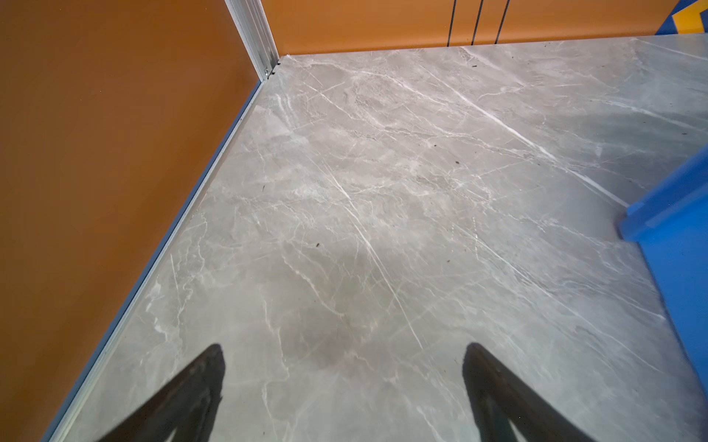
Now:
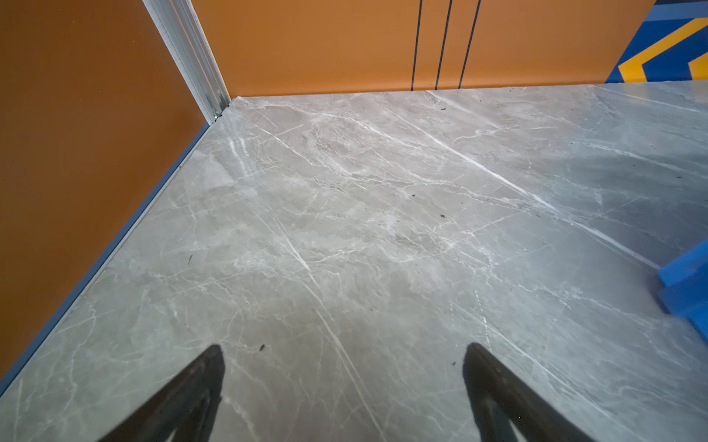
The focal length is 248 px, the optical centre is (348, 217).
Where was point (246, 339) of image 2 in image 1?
[306, 239]
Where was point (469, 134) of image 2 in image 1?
[494, 92]
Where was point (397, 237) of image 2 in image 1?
[418, 177]
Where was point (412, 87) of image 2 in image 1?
[448, 43]
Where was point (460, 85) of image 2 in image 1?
[497, 40]
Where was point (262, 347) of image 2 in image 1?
[318, 244]
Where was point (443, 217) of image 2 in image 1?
[457, 163]
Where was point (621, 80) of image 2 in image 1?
[673, 30]
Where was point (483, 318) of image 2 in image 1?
[475, 235]
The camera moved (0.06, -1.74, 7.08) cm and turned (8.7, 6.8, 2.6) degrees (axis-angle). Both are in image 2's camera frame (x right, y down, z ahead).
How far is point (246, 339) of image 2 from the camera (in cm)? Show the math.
Same point in image 1: (306, 239)
Lens distortion: small, but non-square pixels can throw off triangulation
Estimated depth ≈ 17.4 cm
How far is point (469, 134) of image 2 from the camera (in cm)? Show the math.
Same point in image 1: (494, 92)
Lens distortion: small, but non-square pixels can throw off triangulation
Estimated depth ≈ 29.5 cm
